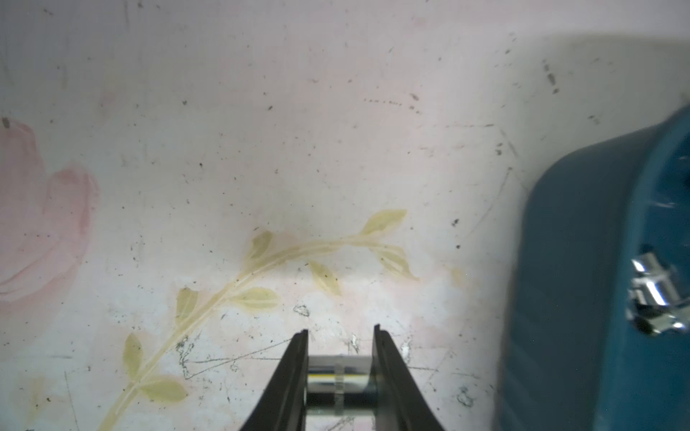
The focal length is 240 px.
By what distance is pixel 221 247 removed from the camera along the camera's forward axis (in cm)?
14.7

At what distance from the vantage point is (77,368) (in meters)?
0.150

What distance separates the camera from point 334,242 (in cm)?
14.6

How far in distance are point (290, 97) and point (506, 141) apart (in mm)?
131

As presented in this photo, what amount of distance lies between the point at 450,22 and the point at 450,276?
141 mm

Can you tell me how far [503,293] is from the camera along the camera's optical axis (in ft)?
0.480

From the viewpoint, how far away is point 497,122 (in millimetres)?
144

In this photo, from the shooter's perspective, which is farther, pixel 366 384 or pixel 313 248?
pixel 313 248

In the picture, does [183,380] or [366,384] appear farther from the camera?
[183,380]

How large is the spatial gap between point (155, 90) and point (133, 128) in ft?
0.082

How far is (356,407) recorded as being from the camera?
7.6cm

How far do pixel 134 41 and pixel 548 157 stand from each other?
255mm

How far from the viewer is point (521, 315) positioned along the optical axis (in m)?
0.137

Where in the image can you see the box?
(579,261)

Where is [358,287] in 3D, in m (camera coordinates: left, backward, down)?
(-0.011, -0.147, 0.044)

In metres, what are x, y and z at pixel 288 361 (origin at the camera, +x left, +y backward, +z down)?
(0.016, -0.077, 0.045)

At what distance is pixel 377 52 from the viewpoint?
14.3 cm
